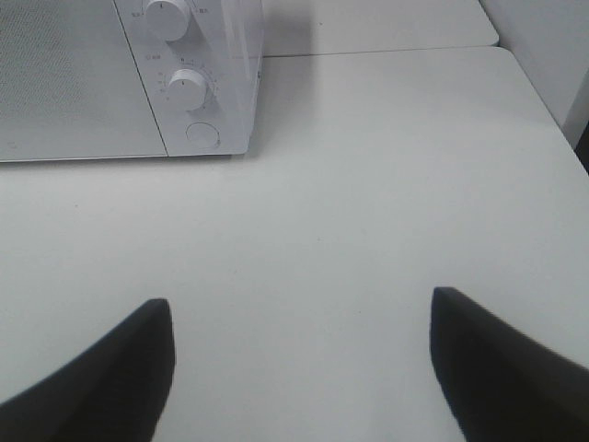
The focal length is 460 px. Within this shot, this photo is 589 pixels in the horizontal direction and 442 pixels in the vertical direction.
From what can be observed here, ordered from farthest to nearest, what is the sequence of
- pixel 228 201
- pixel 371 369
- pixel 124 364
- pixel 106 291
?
pixel 228 201, pixel 106 291, pixel 371 369, pixel 124 364

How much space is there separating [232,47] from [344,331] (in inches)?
10.98

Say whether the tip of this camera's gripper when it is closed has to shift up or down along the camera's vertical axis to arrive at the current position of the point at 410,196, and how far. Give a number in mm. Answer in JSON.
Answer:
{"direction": "up", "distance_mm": 39}

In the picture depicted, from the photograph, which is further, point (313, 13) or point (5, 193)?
point (313, 13)

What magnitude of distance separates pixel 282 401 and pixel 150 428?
269 millimetres

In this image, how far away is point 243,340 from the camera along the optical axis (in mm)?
387

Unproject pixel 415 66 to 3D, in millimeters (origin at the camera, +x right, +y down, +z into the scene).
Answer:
(170, -194, 652)

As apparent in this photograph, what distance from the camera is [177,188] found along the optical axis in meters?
0.515

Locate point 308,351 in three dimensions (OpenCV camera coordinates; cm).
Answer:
(1.1, 12.0, 37.8)

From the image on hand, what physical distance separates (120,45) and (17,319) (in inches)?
10.25

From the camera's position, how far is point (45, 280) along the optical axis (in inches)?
17.32

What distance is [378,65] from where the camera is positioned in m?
0.658

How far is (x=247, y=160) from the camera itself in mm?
538

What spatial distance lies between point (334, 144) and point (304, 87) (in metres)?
0.124

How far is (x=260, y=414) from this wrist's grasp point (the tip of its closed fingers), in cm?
26.0

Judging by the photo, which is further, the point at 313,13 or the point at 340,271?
the point at 313,13

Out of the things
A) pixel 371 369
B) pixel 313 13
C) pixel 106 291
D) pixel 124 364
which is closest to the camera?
pixel 124 364

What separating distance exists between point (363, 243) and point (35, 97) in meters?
0.352

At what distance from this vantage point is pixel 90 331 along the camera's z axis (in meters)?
0.401

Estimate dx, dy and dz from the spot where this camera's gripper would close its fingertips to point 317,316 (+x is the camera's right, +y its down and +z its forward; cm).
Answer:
(1.9, 6.6, 27.8)

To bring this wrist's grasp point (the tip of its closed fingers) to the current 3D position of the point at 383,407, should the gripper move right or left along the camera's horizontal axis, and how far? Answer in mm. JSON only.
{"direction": "right", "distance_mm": 66}

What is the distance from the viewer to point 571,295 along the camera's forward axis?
1.311 feet

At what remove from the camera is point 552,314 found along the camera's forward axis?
389mm

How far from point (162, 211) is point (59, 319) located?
142 millimetres

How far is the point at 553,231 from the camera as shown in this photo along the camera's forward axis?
0.446 metres

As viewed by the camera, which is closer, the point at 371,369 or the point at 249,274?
the point at 371,369

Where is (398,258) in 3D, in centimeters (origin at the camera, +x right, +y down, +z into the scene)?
(9.8, 5.1, 43.5)
